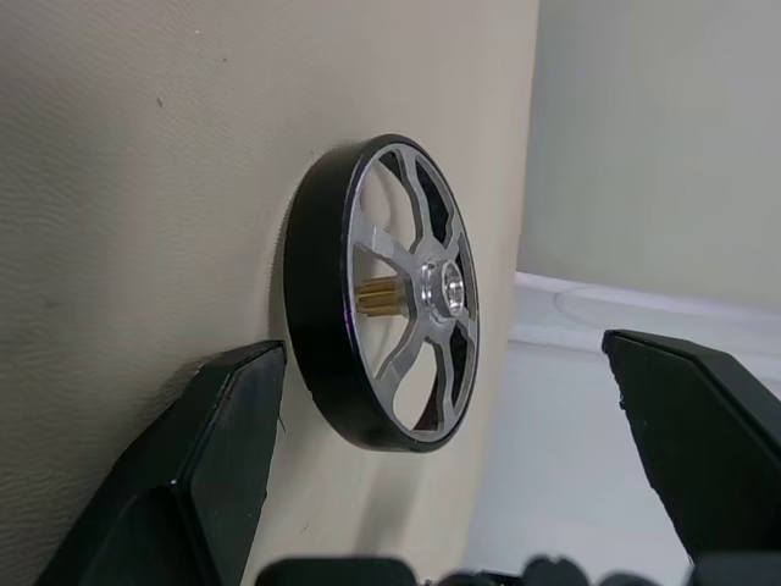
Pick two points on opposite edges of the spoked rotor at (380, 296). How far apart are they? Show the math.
Actual size ≈ 7.7 cm
Edge pixels: (368, 142), (393, 449)
Apparent size = √((393 - 368)² + (449 - 142)²) = 308 px
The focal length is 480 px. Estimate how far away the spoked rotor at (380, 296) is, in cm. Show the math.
Distance = focal length · actual size / apparent size = 480 · 7.7 / 308 = 12.0 cm
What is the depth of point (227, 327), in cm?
9.8
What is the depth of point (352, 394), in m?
0.111
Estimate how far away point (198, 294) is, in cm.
9.0
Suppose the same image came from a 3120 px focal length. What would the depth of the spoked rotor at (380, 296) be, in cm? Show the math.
Distance = focal length · actual size / apparent size = 3120 · 7.7 / 308 = 78.0 cm
